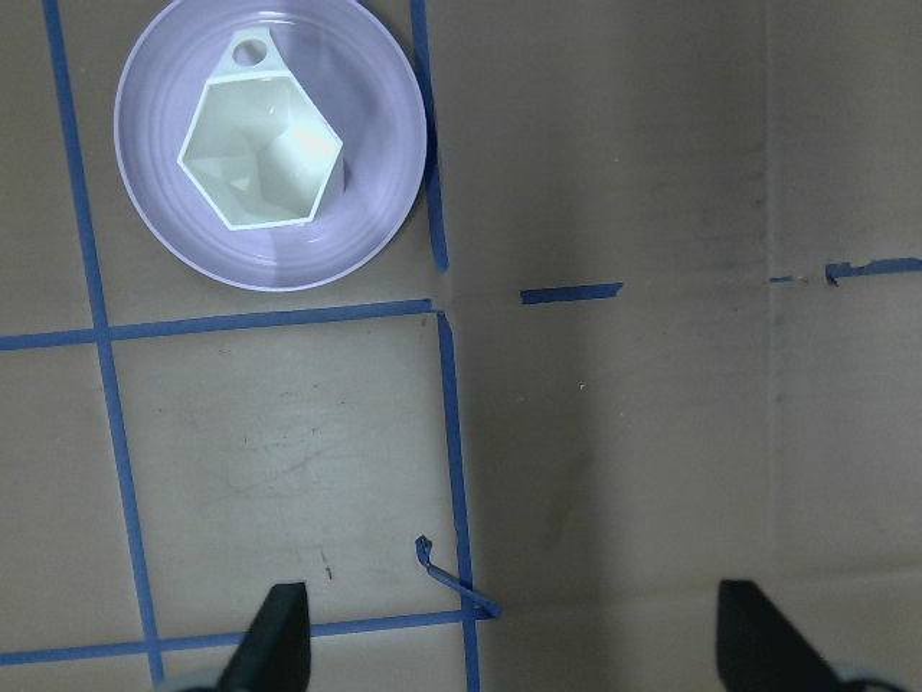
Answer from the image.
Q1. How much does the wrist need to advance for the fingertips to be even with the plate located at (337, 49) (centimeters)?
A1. Around 30.5 centimeters

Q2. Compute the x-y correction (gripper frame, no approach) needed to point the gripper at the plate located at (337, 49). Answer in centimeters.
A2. 9.7 centimeters left, 22.4 centimeters up

